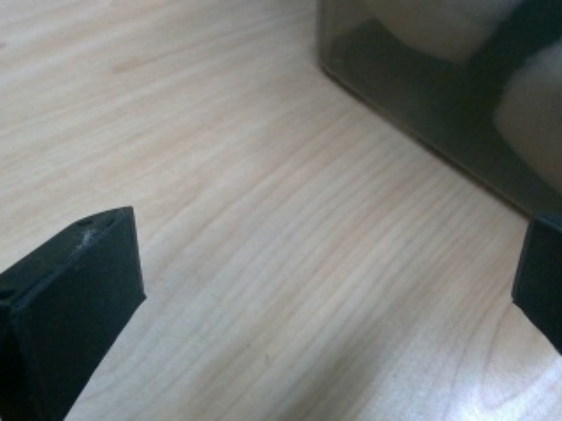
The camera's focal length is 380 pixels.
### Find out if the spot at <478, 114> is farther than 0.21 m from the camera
No

